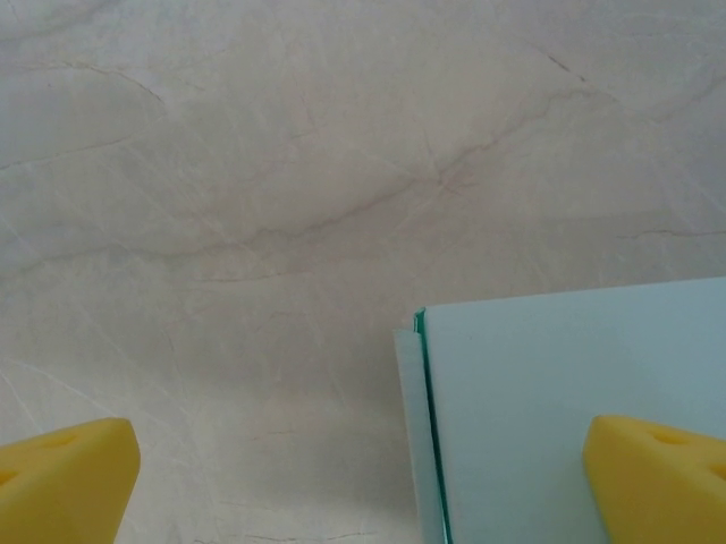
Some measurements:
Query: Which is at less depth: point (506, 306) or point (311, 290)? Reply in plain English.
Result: Measured from the camera, the closer of point (506, 306) and point (311, 290) is point (506, 306).
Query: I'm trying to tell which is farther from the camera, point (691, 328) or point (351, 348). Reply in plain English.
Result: Of the pair point (691, 328) and point (351, 348), the one farther out is point (351, 348).
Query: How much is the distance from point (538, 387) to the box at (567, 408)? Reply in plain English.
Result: distance from point (538, 387) to the box at (567, 408) is roughly 0.3 inches
